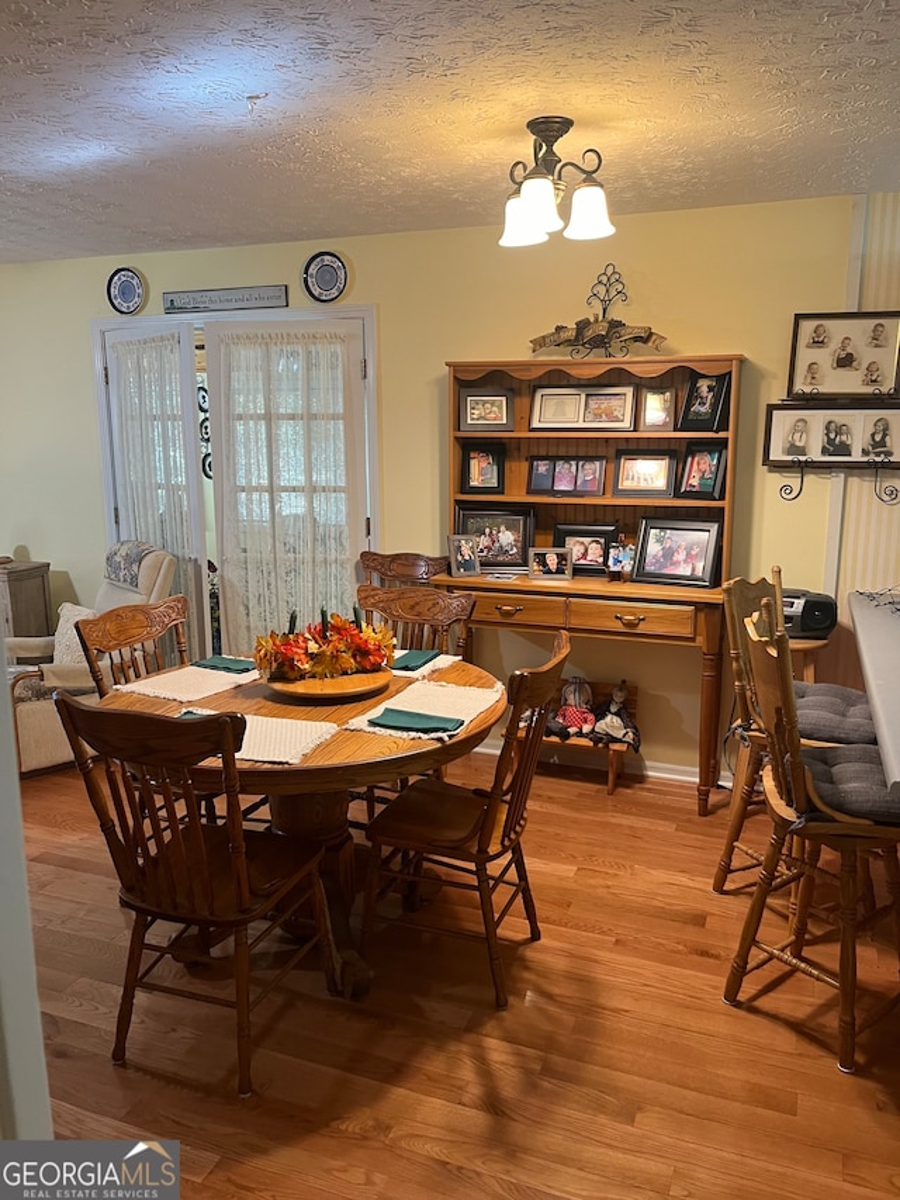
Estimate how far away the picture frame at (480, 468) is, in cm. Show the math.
Edge pixels: (483, 443), (483, 494)
Actual span ≈ 23.8 cm
Apparent span = 494 − 443 = 51 px
Focal length ≈ 870 px
Distance = focal length × actual span ÷ apparent span = 870 × 23.8 ÷ 51 = 406.0 cm
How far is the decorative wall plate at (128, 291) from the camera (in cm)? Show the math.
Edge pixels: (126, 267), (126, 316)
Actual span ≈ 26.5 cm
Apparent span = 316 − 267 = 49 px
Distance = focal length × actual span ÷ apparent span = 870 × 26.5 ÷ 49 = 470.5 cm
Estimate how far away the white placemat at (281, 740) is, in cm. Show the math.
Edge pixels: (245, 720), (338, 729)
Actual span ≈ 23.7 cm
Apparent span = √((338 − 245)² + (729 − 720)²) = 93 px
Distance = focal length × actual span ÷ apparent span = 870 × 23.7 ÷ 93 = 221.7 cm
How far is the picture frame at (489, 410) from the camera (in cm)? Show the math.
Edge pixels: (458, 410), (512, 410)
Actual span ≈ 24.8 cm
Apparent span = 512 − 458 = 54 px
Distance = focal length × actual span ÷ apparent span = 870 × 24.8 ÷ 54 = 399.6 cm
